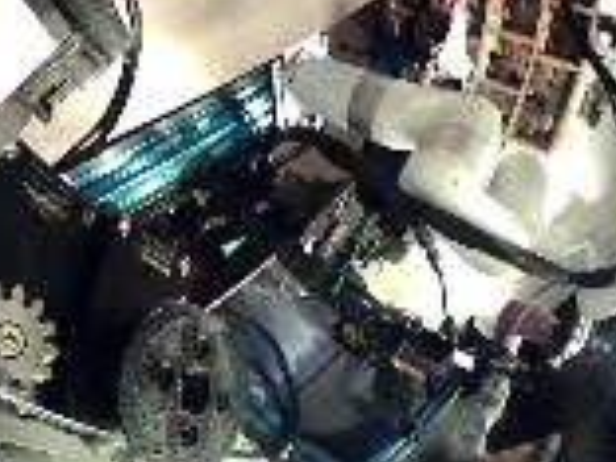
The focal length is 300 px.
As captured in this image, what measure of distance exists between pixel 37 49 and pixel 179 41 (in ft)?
0.371

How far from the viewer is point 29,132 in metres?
0.146

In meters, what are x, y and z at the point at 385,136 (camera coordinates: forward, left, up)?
(0.400, -0.105, 0.116)

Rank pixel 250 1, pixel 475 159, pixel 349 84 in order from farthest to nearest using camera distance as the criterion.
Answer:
pixel 349 84
pixel 475 159
pixel 250 1

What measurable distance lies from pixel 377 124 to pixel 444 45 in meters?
1.356

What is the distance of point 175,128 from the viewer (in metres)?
0.351

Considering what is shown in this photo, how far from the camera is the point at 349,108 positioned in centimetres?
40.3

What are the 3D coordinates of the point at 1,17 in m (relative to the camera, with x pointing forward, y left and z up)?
(0.080, 0.175, 0.098)

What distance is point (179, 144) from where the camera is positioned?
1.218 ft

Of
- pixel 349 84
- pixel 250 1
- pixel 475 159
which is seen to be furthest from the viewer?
pixel 349 84

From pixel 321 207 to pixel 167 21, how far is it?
0.326 metres

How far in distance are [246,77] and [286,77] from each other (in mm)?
71

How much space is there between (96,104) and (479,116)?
1.309 ft

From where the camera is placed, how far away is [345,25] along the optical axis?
5.515 ft

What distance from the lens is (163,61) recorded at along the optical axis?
188mm

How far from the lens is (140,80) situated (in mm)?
184

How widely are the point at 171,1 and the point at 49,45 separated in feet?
0.326

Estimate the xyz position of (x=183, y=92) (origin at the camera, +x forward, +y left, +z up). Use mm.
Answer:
(223, 105, 112)

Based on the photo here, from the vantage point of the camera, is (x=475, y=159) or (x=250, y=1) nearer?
(x=250, y=1)

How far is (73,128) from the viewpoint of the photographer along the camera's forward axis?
0.169 meters

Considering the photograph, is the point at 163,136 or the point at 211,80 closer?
the point at 211,80

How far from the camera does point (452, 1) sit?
1.280 m
